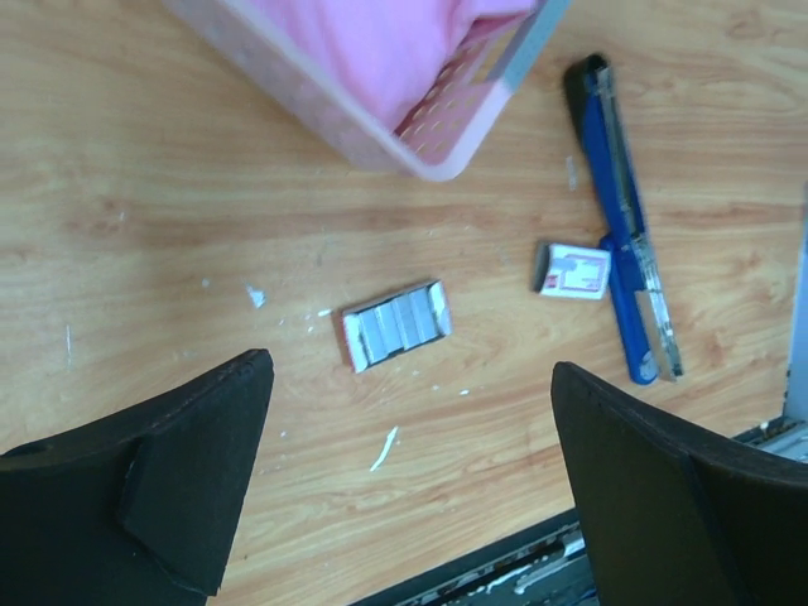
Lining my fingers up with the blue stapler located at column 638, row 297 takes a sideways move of nineteen centimetres right.
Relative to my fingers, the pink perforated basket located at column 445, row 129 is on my right.
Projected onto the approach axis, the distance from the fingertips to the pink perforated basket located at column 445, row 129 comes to fifteen centimetres.
